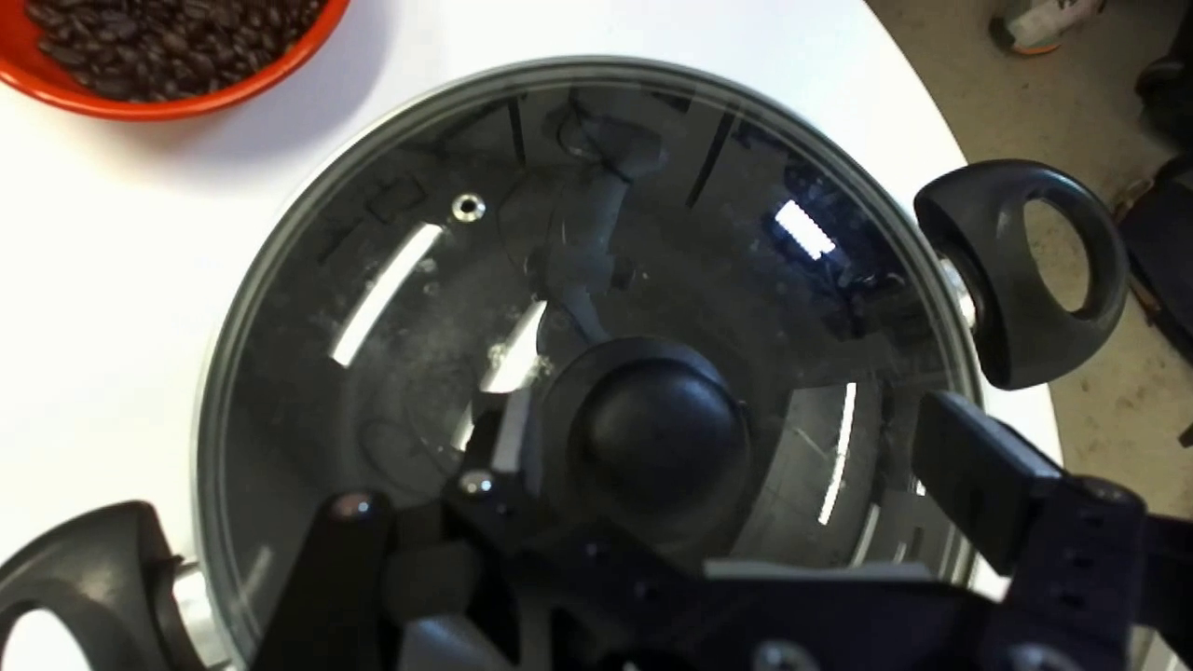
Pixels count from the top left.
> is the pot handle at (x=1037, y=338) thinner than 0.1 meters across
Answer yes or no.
Yes
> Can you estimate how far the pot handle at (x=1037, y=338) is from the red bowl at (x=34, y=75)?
0.373 meters
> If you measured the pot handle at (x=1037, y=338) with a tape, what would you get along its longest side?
0.080 meters
